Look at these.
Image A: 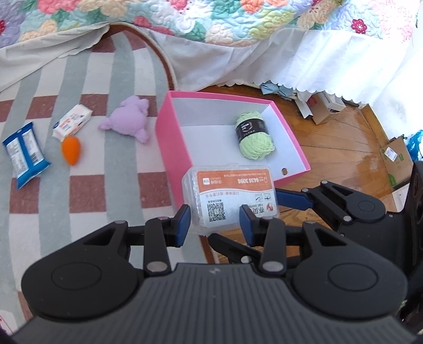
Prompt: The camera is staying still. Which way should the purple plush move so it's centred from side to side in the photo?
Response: Right.

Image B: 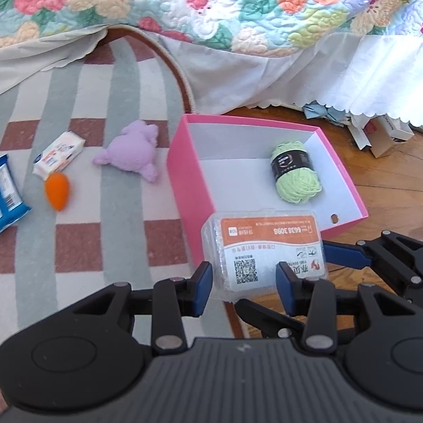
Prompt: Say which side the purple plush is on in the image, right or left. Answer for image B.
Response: Left.

